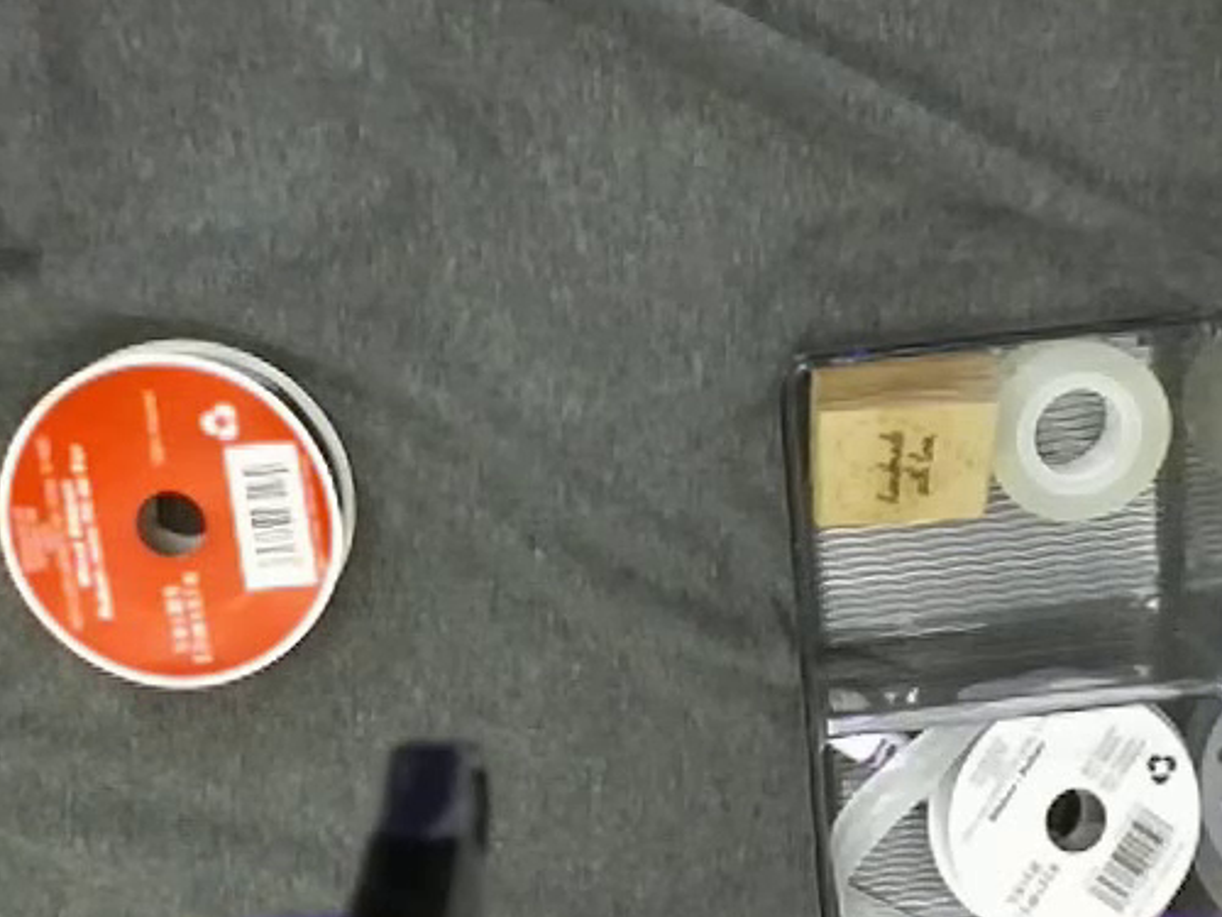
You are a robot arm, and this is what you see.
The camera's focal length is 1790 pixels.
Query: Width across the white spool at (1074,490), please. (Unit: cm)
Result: 5 cm.
